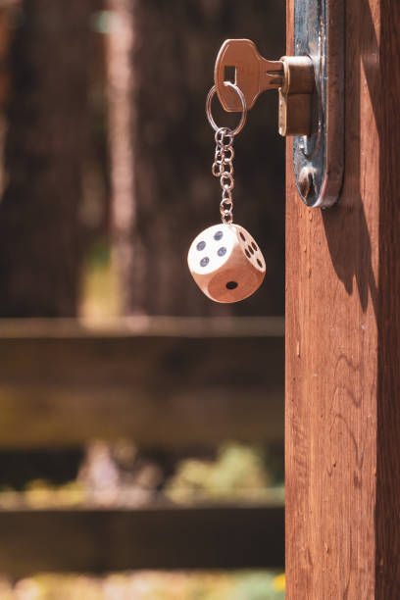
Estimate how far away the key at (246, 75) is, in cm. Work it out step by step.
Opposite edges: (240, 39), (240, 112)
Actual size: about 3.0 cm
Size in the image = 112 - 39 = 73 px
Focal length: about 2340 px
Depth = focal length * actual size / size in the image = 2340 * 3.0 / 73 = 96.2 cm
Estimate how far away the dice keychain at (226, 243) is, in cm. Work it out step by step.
Opposite edges: (211, 89), (237, 302)
Actual size: about 8.9 cm
Size in the image = sqrt((237 - 211)^2 + (302 - 89)^2) = 215 px
Depth = focal length * actual size / size in the image = 2340 * 8.9 / 215 = 96.9 cm
